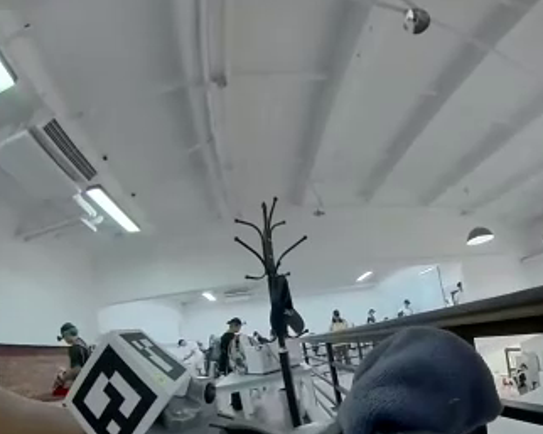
Input: Next, the distance between the surface at 184,206 and the surface at 155,206. Measure in metres.
Output: 0.52 meters
Input: Work out how far the surface at 526,137 is from the surface at 388,107. Measure in metres.
Output: 2.60 meters
Input: Verify: the surface at 184,206 has smaller depth from the camera than the surface at 272,124. (yes/no)
Output: No
Input: Which is the closer of the two, the surface at 155,206 or the surface at 388,107?
Output: The surface at 388,107
Input: Tell me the distance between the camera and the surface at 526,137. Measure in metres.
Output: 3.19 meters
